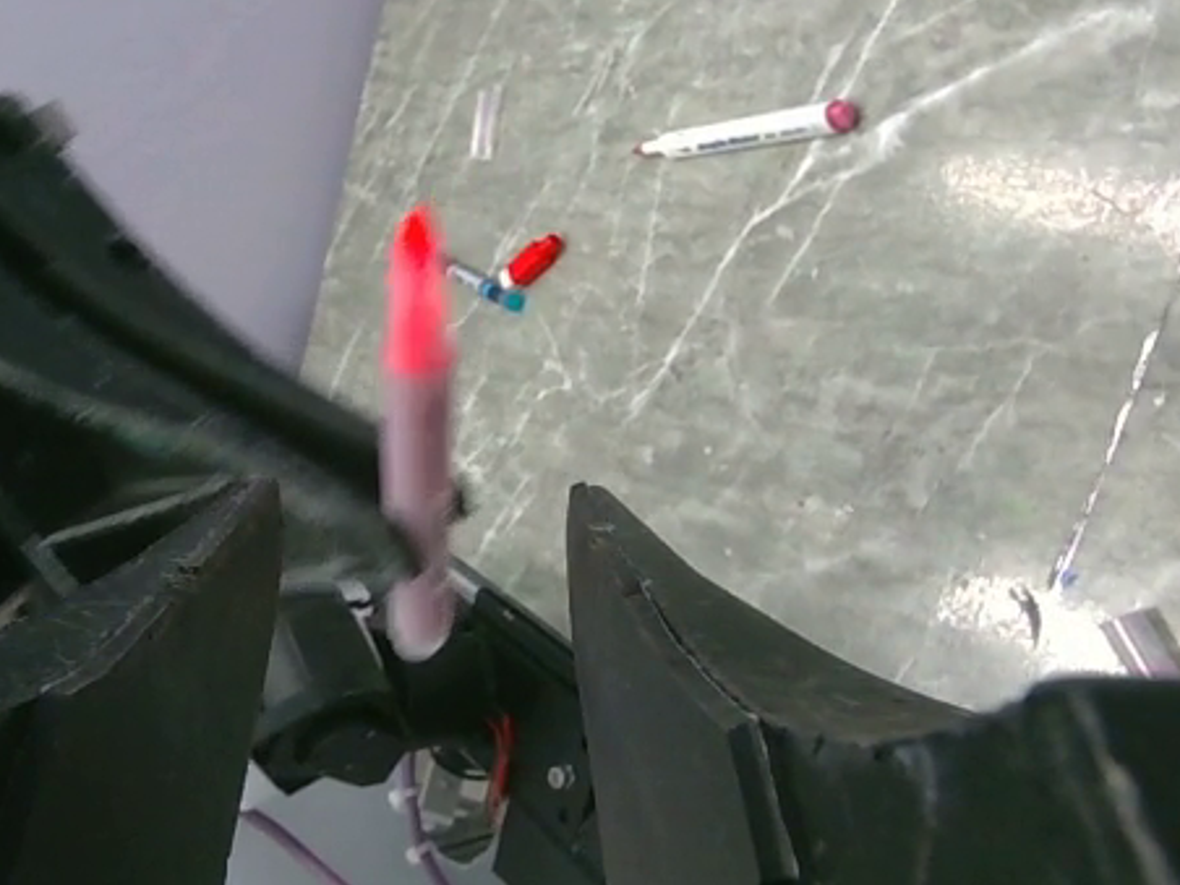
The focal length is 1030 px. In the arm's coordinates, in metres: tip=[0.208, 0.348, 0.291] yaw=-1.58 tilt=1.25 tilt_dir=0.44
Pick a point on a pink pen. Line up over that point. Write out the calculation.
Pink pen: pixel (416, 447)
Going straight down, the gripper lands at: (1167, 527)
Offset right in the image ≈ -0.009 m
Offset up in the image ≈ 0.010 m
Image right, in the arm's axes = (cos(yaw), sin(yaw)) = (cos(-1.58), sin(-1.58)) = (-0.009, -1.000)
Image up, in the arm's axes = (-sin(yaw), cos(yaw)) = (1.000, -0.009)
Move = offset right × image right + offset up × image up = -0.009 × (-0.009, -1.000) + 0.010 × (1.000, -0.009) = (0.010, 0.009) m
Target = tip + move = (0.208, 0.348) + (0.010, 0.009) = (0.218, 0.357) m
Length of the move = √(0.010² + 0.009²) = 0.013 m
Lined up before the move (within 0.02 m)? 0.013 < 0.02, so yes
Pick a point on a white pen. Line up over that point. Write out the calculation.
White pen: pixel (828, 116)
Going straight down, the gripper lands at: (1167, 527)
Offset right in the image ≈ -0.097 m
Offset up in the image ≈ 0.162 m
Image right, in the arm's axes = (cos(yaw), sin(yaw)) = (cos(-1.58), sin(-1.58)) = (-0.009, -1.000)
Image up, in the arm's axes = (-sin(yaw), cos(yaw)) = (1.000, -0.009)
Move = offset right × image right + offset up × image up = -0.097 × (-0.009, -1.000) + 0.162 × (1.000, -0.009) = (0.163, 0.096) m
Target = tip + move = (0.208, 0.348) + (0.163, 0.096) = (0.371, 0.444) m
Length of the move = √(0.163² + 0.096²) = 0.189 m
Lined up before the move (within 0.02 m)? 0.189 ≥ 0.02, so no
